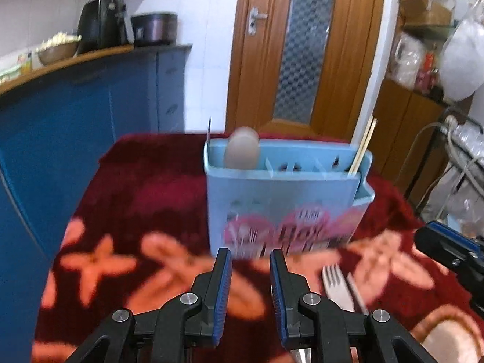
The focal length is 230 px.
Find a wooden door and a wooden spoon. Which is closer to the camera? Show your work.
Wooden door: at (306, 37), depth: about 107.9 cm
Wooden spoon: at (242, 147), depth: about 17.0 cm
Depths: 17.0 < 107.9
Answer: wooden spoon
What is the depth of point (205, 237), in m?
0.282
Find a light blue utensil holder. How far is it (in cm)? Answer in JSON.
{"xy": [280, 202], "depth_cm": 20.6}
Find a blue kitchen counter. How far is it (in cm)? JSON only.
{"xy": [74, 100], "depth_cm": 45.4}
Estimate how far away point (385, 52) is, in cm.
100.6
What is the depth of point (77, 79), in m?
0.432
